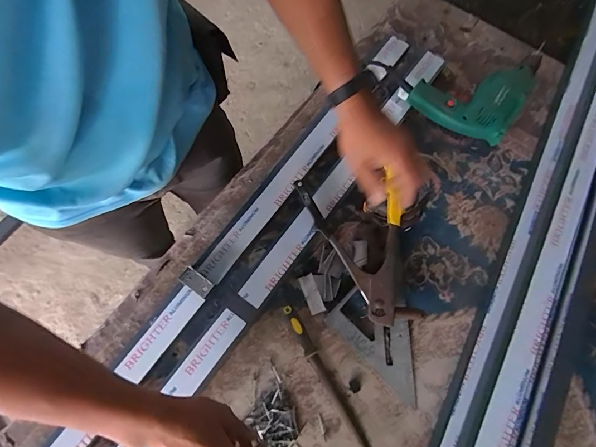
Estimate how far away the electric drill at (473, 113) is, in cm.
63.5
